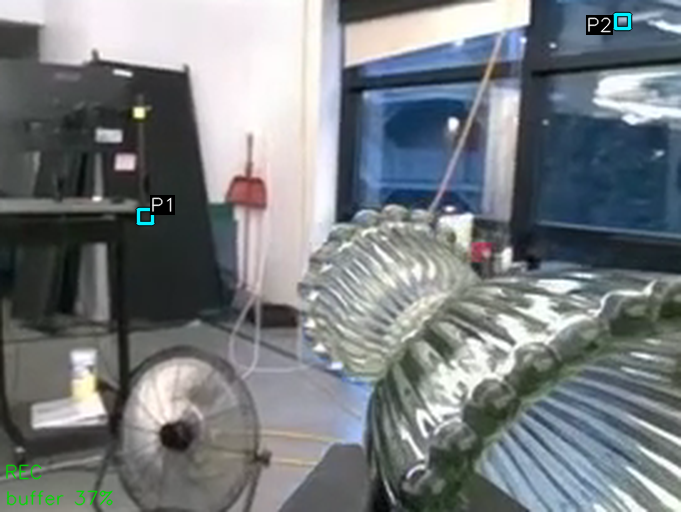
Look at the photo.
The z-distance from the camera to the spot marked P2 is 3.65 meters.
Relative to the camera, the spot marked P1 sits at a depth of 3.19 meters.
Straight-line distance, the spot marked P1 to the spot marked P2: 2.21 meters.
